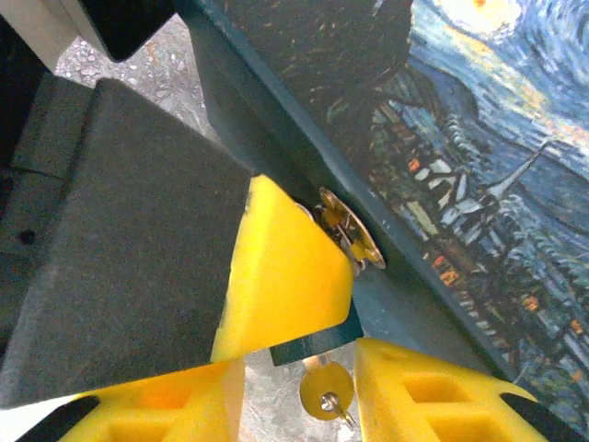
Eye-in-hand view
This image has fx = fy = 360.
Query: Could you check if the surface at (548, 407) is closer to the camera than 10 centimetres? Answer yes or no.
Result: Yes
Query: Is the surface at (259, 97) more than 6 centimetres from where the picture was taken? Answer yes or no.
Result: Yes
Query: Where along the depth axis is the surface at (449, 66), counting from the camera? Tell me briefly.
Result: 7.9 centimetres.
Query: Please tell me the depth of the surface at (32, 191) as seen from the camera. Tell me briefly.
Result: The camera is 6.0 centimetres from the surface at (32, 191).
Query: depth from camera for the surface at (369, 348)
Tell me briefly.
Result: I'd estimate 8.3 centimetres.
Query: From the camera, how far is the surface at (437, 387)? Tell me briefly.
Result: The depth is 7.2 centimetres.
